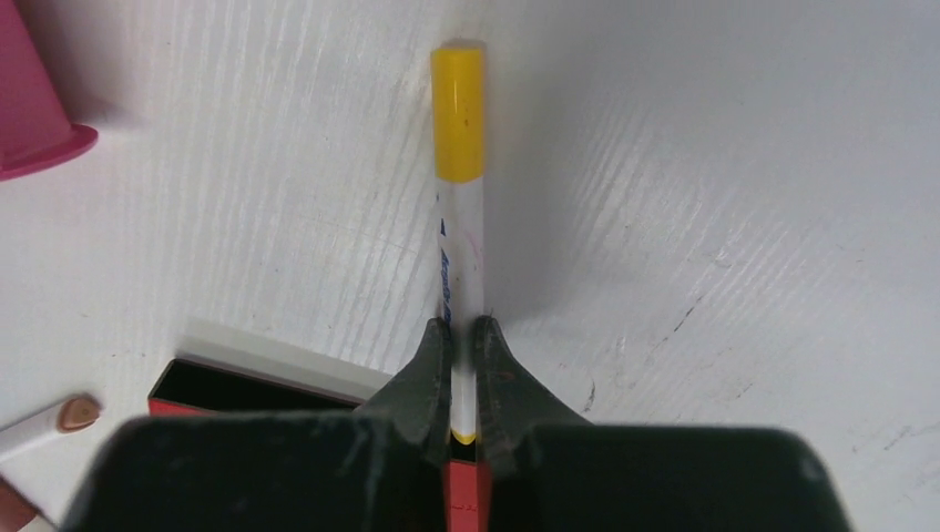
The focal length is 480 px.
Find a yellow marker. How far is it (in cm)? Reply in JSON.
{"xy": [458, 61], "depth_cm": 10.9}
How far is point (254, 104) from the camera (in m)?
0.127
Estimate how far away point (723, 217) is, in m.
0.127
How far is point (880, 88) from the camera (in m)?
0.109
